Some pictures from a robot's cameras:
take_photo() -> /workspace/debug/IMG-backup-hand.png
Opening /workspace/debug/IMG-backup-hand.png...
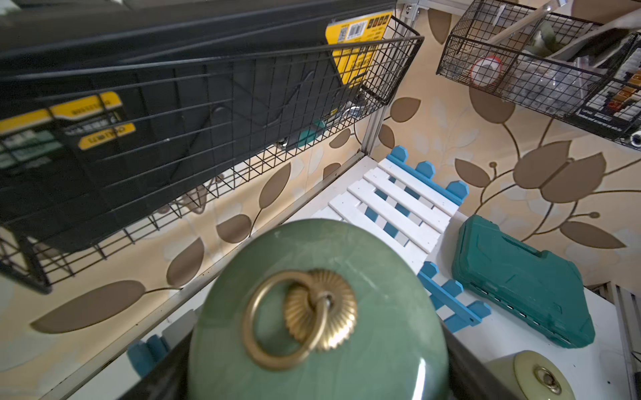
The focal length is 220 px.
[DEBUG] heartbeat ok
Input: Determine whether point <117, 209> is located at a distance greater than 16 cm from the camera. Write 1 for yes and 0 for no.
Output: 0
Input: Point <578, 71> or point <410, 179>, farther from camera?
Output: point <578, 71>
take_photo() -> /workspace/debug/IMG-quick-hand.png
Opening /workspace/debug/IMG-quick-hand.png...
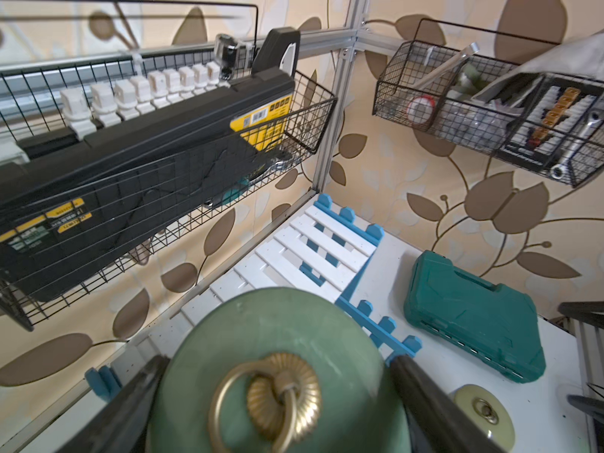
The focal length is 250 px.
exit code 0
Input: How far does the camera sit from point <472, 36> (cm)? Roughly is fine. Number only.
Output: 52
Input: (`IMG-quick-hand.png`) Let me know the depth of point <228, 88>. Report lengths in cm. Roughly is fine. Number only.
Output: 20
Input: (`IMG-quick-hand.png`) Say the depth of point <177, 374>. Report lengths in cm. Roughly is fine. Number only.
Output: 8
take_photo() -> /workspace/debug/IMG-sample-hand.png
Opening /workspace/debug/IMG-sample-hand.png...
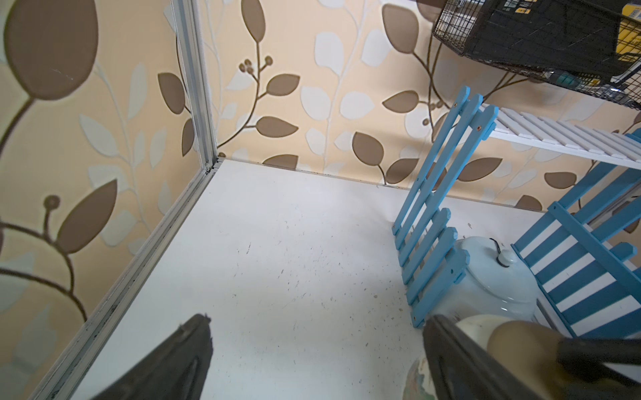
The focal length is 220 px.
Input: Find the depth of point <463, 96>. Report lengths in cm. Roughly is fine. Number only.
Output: 32
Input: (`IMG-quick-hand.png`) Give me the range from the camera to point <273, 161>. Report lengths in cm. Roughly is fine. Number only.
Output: 32
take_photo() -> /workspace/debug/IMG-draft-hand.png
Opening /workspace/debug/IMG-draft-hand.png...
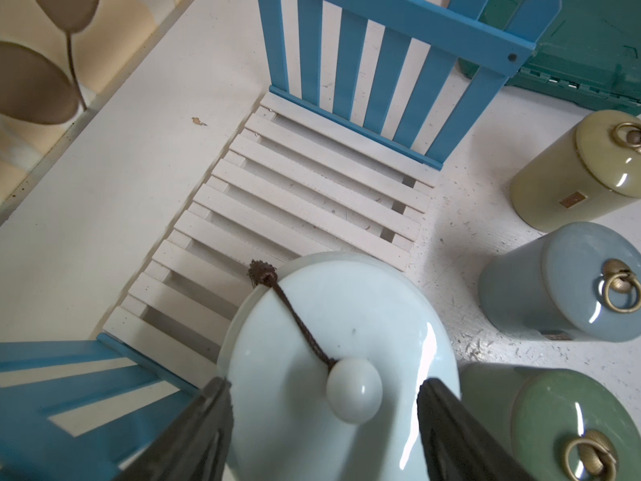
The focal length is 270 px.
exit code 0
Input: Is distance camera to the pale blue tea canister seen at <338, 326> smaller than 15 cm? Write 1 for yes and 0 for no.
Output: 1
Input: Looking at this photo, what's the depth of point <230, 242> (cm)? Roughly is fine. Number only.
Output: 25
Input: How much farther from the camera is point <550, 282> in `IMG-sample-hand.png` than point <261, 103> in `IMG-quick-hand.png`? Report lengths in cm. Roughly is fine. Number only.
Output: 27
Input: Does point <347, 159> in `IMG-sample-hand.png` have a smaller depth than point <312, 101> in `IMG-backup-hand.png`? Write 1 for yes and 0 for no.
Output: 0
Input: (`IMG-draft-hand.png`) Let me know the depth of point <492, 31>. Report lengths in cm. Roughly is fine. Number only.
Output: 17
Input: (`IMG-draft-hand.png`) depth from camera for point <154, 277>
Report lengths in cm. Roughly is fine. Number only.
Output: 24
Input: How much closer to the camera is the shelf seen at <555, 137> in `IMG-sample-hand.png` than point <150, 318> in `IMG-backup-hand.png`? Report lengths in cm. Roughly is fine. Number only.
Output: 10
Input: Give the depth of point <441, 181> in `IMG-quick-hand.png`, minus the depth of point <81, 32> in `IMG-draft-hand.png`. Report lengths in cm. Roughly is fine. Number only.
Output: 40
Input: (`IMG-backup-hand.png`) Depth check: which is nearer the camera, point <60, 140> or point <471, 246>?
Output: point <60, 140>
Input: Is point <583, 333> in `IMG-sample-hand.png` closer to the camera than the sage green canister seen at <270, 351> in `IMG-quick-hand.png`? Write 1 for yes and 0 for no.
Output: 0
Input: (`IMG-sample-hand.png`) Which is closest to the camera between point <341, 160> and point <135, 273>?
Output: point <135, 273>
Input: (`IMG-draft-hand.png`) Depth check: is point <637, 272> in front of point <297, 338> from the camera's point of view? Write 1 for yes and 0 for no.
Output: 0
